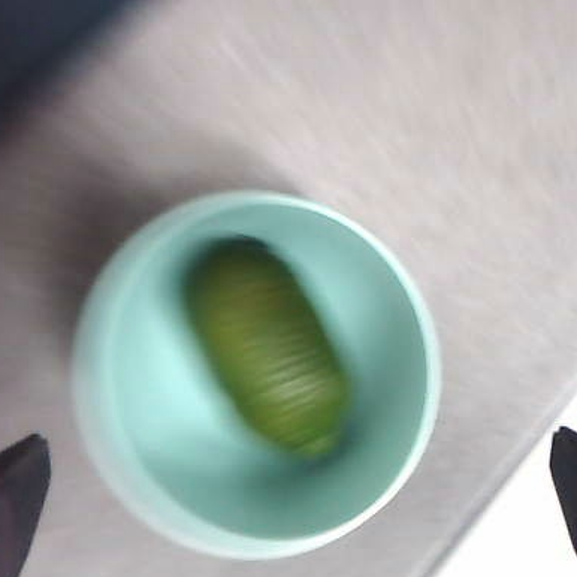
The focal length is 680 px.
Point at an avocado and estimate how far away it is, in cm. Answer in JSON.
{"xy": [266, 349], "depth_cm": 23.9}
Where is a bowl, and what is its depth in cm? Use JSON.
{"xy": [404, 360], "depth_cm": 25.6}
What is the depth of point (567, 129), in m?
0.33
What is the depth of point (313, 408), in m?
0.24
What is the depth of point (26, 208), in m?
0.26
